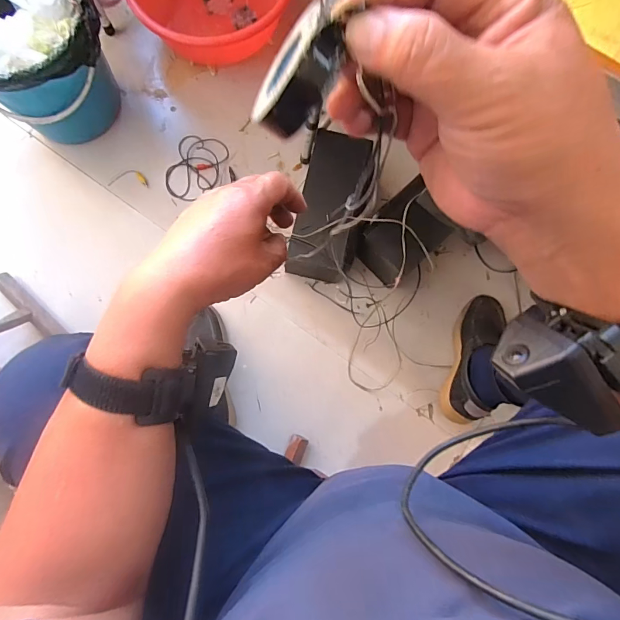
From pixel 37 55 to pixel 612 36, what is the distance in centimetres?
83.8

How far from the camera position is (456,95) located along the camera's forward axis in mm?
139

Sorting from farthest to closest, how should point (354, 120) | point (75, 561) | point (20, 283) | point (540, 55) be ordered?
point (20, 283), point (75, 561), point (354, 120), point (540, 55)

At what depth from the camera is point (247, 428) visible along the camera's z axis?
2.559ft

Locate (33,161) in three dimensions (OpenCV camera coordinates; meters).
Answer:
(-0.603, -0.325, 0.768)

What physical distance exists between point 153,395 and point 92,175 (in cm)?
76.7

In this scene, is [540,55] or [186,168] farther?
[186,168]

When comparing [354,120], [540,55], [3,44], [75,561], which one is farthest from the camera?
[3,44]

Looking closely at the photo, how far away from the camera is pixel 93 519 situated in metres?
0.22

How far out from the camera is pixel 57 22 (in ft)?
2.07

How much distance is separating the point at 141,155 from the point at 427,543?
0.88 metres

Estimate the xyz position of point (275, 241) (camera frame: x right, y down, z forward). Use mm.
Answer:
(-29, -55, 302)

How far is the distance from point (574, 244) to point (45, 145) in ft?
3.19

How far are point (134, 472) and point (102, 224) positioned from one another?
0.72 m

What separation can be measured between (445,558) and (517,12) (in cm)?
25.9

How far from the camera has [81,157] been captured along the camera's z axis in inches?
31.27

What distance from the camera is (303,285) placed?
82.8 centimetres

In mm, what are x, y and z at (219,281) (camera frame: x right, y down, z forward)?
(-62, -20, 253)

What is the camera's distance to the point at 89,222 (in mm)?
799

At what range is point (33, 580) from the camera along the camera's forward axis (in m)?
0.20

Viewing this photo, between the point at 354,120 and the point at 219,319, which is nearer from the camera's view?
the point at 354,120

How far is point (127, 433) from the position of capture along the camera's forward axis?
0.754 ft

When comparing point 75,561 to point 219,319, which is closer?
point 75,561
